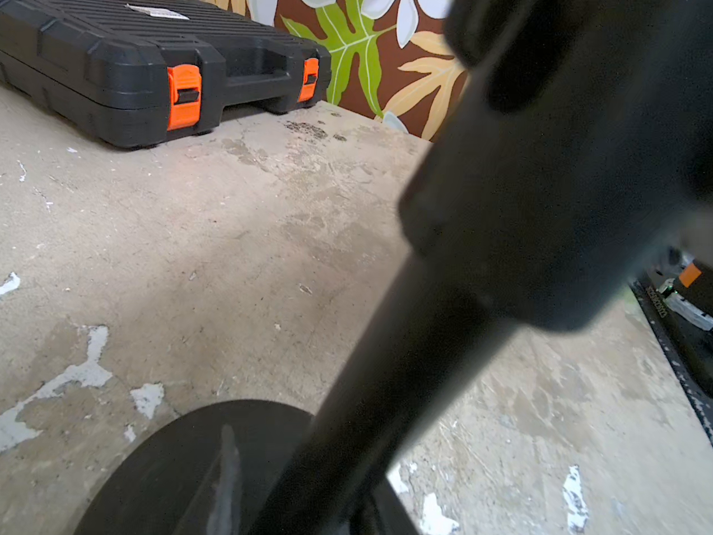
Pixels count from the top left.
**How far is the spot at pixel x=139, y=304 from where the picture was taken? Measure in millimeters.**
About 186 millimeters.

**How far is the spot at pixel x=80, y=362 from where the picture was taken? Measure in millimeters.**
About 152 millimeters.

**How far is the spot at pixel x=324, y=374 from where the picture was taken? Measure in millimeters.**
About 196 millimeters.

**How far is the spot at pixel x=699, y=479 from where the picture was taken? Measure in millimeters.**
About 235 millimeters.

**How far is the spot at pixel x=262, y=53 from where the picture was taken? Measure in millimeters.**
About 443 millimeters.

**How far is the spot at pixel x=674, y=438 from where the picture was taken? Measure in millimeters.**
About 254 millimeters.

